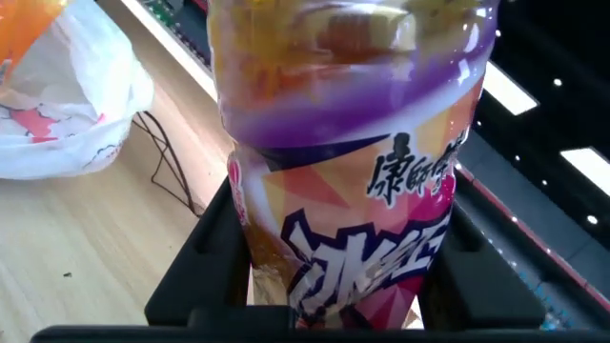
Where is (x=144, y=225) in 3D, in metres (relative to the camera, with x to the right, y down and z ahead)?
(-0.197, 0.067, 0.384)

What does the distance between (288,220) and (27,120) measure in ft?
1.380

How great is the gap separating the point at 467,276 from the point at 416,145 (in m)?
0.035

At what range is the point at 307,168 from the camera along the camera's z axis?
6.3 cm

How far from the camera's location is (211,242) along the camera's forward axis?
0.082 metres

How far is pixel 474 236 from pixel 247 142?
0.064m

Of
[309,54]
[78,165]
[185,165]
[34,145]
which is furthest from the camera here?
[185,165]

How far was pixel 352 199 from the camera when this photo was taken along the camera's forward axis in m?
0.065

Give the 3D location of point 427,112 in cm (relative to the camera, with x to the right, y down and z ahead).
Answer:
(2.4, -1.1, 6.0)

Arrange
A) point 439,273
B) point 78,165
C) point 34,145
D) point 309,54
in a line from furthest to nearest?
1. point 78,165
2. point 34,145
3. point 439,273
4. point 309,54

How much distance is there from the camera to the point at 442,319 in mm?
75

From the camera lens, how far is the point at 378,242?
0.229 ft

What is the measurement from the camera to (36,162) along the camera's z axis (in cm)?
25.7

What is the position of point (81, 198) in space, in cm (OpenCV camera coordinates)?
(-23.9, 2.9, 33.3)

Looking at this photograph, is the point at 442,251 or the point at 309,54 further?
the point at 442,251

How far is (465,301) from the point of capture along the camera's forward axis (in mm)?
66

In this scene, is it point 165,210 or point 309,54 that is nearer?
point 309,54

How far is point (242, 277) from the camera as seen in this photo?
0.083 metres

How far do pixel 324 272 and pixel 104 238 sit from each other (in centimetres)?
32.3

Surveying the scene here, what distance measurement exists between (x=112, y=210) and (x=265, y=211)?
1.182 ft

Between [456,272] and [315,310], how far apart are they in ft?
0.118

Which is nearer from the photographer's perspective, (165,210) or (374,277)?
(374,277)

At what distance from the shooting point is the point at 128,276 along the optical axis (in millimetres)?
303
